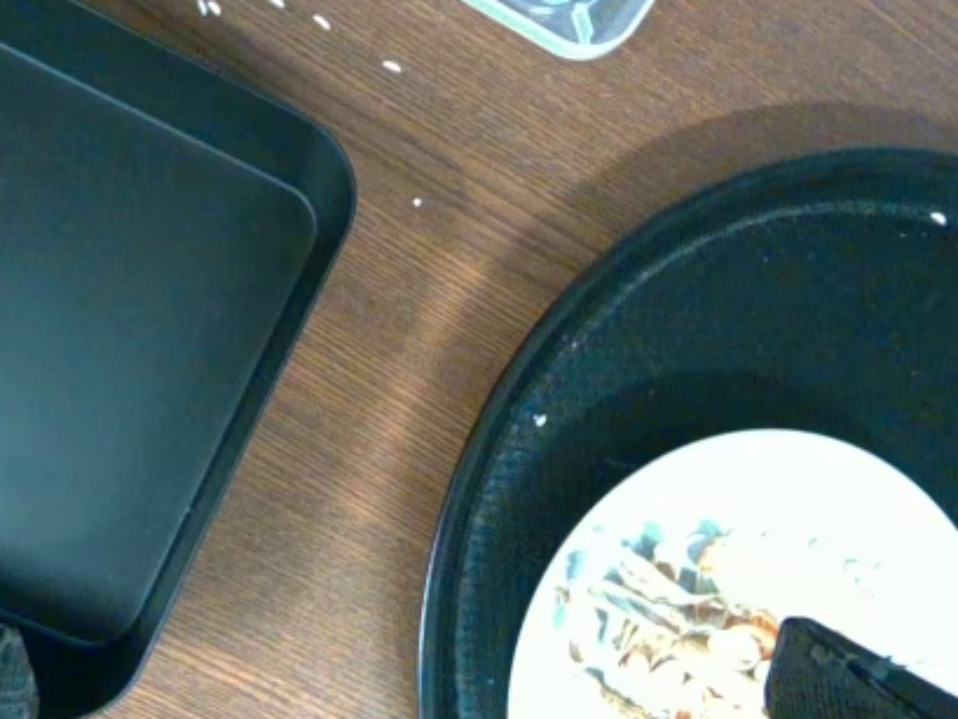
Question: how far ahead along the gripper direction is the shallow black tray near [1, 226]
Measure in metres.
Answer: Roughly 0.174 metres.

Question: quick check: the shallow black tray near [1, 226] left or right of the tool tip
Answer: Left for the shallow black tray near [1, 226].

Question: In the wrist camera image, does the gripper need to move up or down to point straight at the shallow black tray near [1, 226]?
Answer: That's a move up.

